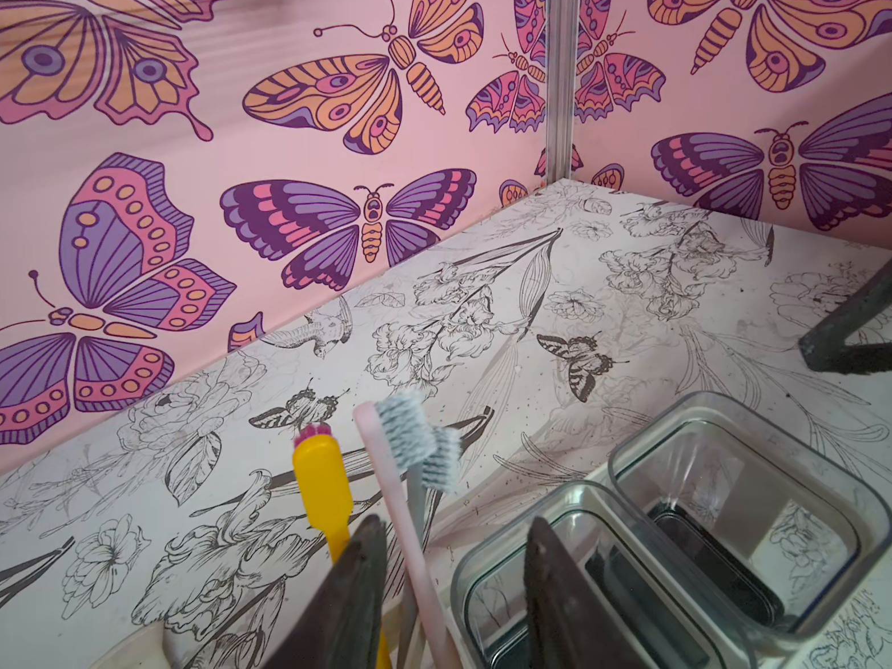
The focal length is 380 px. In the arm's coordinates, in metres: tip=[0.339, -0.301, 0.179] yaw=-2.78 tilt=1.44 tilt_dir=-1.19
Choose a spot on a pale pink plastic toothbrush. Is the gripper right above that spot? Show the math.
Pale pink plastic toothbrush: pixel (389, 489)
Going straight down, the gripper lands at: (481, 636)
Error right in the picture: about -0.018 m
Error up in the picture: about 0.010 m
Picture right, in the arm's axes = (cos(yaw), sin(yaw)) = (cos(-2.78), sin(-2.78)) = (-0.935, -0.354)
Picture up, in the arm's axes = (-sin(yaw), cos(yaw)) = (0.354, -0.935)
Move = error right * picture right + error up * picture up = -0.018 * (-0.935, -0.354) + 0.010 * (0.354, -0.935) = (0.020, -0.003) m
Goal = tip + move = (0.339, -0.301) + (0.020, -0.003) = (0.359, -0.304) m
Distance to move = sqrt(0.020^2 + (-0.003)^2) = 0.02022 m
Lined up (within 0.02 m)? 0.02022 >= 0.02, so no
